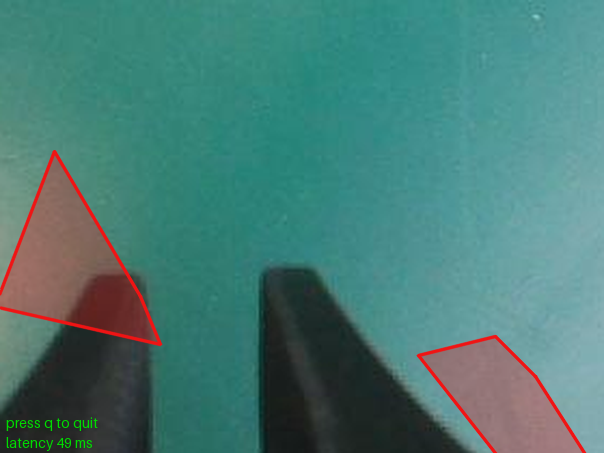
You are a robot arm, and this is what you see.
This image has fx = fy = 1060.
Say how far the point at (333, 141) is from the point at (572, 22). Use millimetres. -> My estimate is 64 mm.
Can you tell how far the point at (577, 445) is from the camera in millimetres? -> It's 237 mm away.
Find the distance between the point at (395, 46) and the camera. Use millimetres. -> Roughly 252 mm.
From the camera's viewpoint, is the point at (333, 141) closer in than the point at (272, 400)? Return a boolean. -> False
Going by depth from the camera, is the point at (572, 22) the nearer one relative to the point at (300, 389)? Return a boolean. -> False
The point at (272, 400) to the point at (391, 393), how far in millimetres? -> About 17 mm apart.
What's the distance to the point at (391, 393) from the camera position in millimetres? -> It's about 93 mm away.
